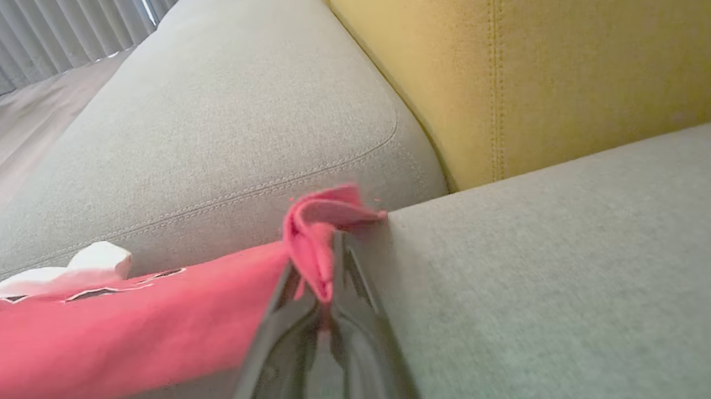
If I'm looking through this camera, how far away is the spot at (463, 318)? That's 18.9 centimeters.
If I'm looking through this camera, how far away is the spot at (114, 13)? That's 307.0 centimeters.
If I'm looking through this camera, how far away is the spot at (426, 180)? That's 44.6 centimeters.
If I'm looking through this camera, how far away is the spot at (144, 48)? That's 102.9 centimeters.
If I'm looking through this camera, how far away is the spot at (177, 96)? That's 59.3 centimeters.
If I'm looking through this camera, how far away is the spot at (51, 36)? That's 304.8 centimeters.
